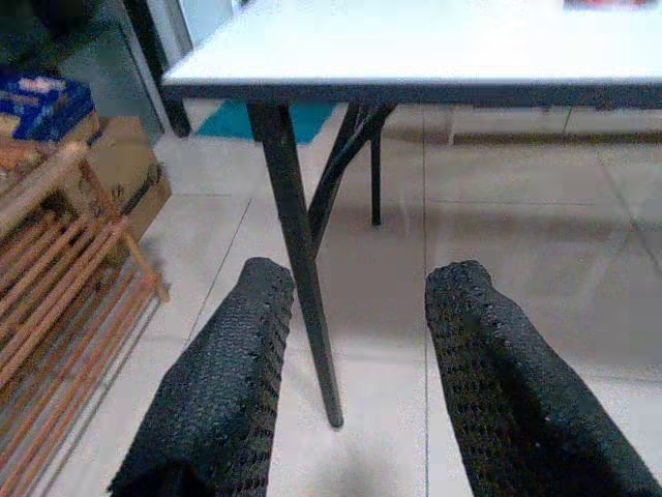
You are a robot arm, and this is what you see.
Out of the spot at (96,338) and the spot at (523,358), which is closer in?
spot at (523,358)
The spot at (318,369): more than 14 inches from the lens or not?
Yes.
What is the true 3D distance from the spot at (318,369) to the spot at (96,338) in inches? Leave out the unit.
25.0
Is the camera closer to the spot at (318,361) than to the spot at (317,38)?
No.
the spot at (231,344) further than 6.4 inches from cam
No.
